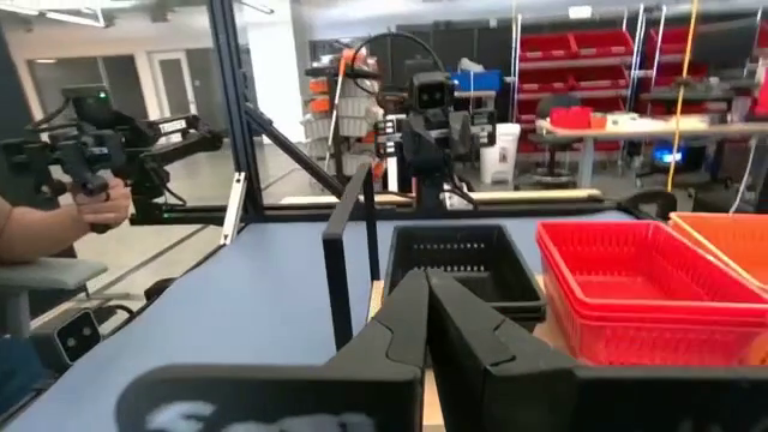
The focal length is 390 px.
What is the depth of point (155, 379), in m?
0.034
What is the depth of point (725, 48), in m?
3.305
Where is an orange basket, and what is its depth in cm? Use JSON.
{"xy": [729, 235], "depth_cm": 36.4}
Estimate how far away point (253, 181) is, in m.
0.763
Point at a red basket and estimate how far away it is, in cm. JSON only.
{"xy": [609, 42], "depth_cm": 396.2}
